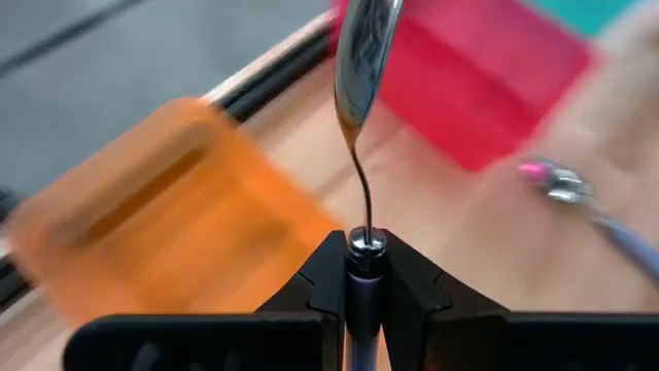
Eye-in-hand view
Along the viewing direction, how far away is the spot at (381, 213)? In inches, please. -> 10.1 inches
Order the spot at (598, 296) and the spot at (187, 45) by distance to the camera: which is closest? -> The spot at (598, 296)
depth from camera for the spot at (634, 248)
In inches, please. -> 10.1 inches
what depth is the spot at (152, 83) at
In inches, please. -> 40.0 inches
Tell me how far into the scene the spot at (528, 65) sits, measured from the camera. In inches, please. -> 11.6 inches
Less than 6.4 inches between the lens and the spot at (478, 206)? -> No
